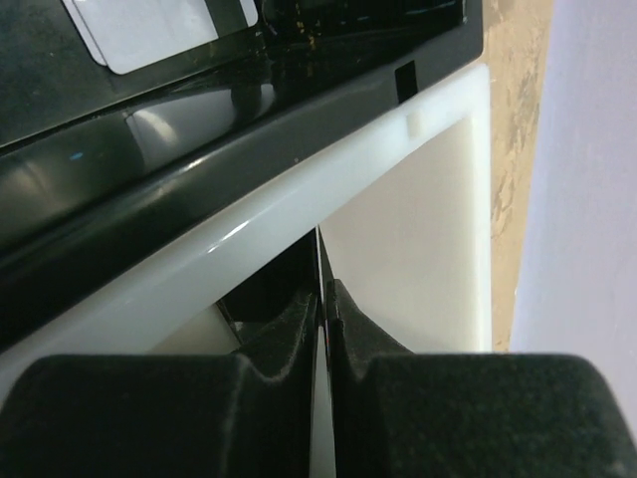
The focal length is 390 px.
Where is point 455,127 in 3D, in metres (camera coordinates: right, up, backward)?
(0.034, 0.031, -0.103)

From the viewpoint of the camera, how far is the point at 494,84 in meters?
0.269

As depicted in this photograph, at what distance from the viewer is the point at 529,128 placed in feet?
1.087

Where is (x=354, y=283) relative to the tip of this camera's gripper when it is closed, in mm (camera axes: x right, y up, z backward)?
(15, -2, -27)

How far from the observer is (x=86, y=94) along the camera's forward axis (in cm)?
10.4

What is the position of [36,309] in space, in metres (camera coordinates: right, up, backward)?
(-0.033, -0.007, -0.044)

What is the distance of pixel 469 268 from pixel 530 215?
1.001 ft

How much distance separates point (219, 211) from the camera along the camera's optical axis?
0.186 feet

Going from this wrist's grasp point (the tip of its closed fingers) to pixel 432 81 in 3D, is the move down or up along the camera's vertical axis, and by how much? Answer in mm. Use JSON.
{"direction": "up", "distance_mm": 52}

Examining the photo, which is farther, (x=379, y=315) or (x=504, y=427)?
(x=379, y=315)

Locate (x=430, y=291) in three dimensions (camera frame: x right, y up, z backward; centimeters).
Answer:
(3.9, -1.7, -14.6)

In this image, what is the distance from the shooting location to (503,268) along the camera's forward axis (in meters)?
0.369

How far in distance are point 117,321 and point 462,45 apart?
0.091m

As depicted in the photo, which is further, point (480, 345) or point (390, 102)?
point (480, 345)

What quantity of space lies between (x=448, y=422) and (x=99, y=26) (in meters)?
0.123

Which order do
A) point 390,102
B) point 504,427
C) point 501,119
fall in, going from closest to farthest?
point 504,427 → point 390,102 → point 501,119

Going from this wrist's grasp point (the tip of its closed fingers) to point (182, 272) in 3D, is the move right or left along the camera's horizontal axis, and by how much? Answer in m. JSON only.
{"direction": "left", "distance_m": 0.019}

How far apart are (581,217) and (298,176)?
15.75 inches

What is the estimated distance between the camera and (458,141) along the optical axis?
105mm

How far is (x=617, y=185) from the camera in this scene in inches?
13.57

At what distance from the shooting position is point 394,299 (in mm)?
163

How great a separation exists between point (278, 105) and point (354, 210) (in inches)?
3.43

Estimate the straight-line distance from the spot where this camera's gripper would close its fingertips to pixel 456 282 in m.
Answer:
0.049

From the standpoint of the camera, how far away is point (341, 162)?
71mm

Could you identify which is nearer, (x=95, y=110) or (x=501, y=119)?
(x=95, y=110)

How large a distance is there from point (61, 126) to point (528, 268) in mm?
429

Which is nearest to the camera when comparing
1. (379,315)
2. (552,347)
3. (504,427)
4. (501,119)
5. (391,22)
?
(504,427)
